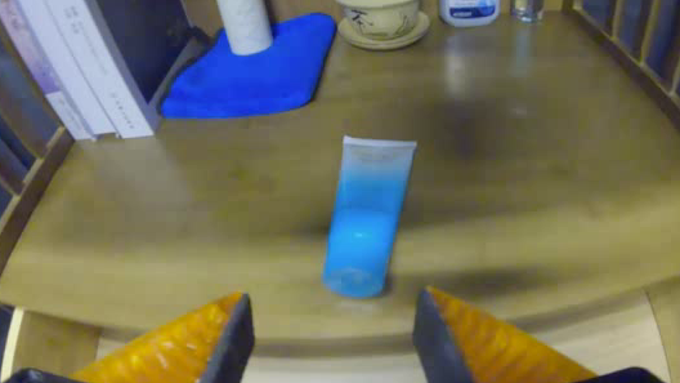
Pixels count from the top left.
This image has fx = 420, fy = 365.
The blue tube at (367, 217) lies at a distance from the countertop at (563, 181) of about 5.3 inches.
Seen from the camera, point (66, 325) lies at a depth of 11.2 inches.
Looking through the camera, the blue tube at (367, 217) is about 8.6 inches away.
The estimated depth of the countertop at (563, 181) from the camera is 9.7 inches.
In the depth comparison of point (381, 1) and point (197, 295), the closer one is point (197, 295).
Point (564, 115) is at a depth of 11.2 inches.
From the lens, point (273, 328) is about 8.3 inches away.
